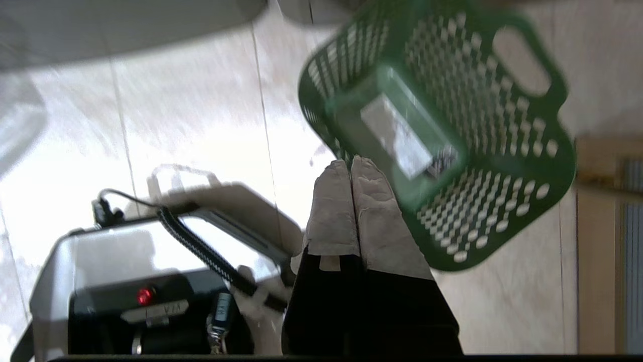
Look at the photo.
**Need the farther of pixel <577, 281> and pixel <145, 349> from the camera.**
Pixel <577, 281>.

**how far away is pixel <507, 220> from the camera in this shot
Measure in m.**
~0.500m.

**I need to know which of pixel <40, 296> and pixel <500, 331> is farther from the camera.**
Pixel <500, 331>.

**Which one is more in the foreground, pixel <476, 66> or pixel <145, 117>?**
Pixel <476, 66>.

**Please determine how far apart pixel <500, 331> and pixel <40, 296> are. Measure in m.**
~0.930m.

